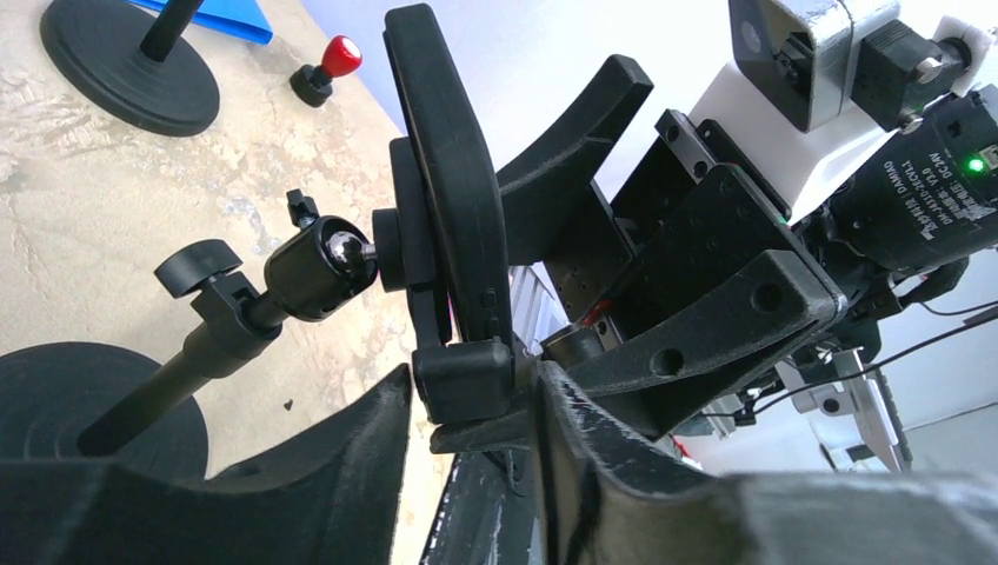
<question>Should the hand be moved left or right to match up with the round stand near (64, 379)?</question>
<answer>For the round stand near (64, 379), it's left.</answer>
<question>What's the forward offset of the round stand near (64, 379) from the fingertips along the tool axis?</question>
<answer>1.9 in ahead.</answer>
